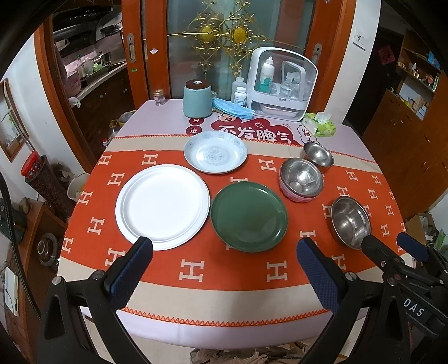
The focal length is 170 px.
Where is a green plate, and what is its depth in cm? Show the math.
Location: (249, 215)
Opposite edges: (210, 217), (288, 217)
Span in pixels = 288 - 210 = 78 px
True span: about 17.6 cm
Depth = focal length * true span / span in pixels = 170 * 17.6 / 78 = 38.4 cm
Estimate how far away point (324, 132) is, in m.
0.601
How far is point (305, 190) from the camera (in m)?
0.405
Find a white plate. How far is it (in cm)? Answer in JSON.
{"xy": [162, 205], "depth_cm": 38.4}
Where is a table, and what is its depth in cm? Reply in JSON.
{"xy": [224, 330], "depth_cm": 24.0}
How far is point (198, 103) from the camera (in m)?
0.560
